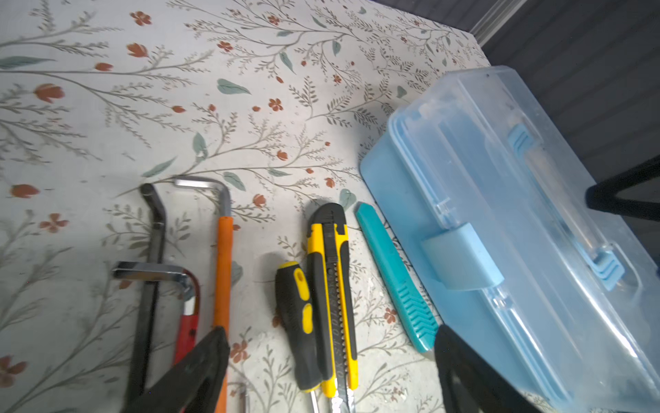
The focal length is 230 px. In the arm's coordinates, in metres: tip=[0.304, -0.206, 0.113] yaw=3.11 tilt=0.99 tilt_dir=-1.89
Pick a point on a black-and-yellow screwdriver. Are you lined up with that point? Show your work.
Black-and-yellow screwdriver: pixel (292, 288)
Where the gripper would land if it went straight down: (275, 336)
Error right in the image ≈ 0.005 m
Error up in the image ≈ 0.030 m
Image right, in the arm's axes = (cos(yaw), sin(yaw)) = (cos(3.11), sin(3.11)) = (-1.000, 0.032)
Image up, in the arm's axes = (-sin(yaw), cos(yaw)) = (-0.032, -1.000)
Move = error right × image right + error up × image up = 0.005 × (-1.000, 0.032) + 0.030 × (-0.032, -1.000) = (-0.006, -0.030) m
Goal = tip + move = (0.304, -0.206) + (-0.006, -0.030) = (0.298, -0.236) m
Length of the move = √((-0.006)² + (-0.030)²) = 0.031 m
Lined up (within 0.02 m)? 0.031 ≥ 0.02, so no
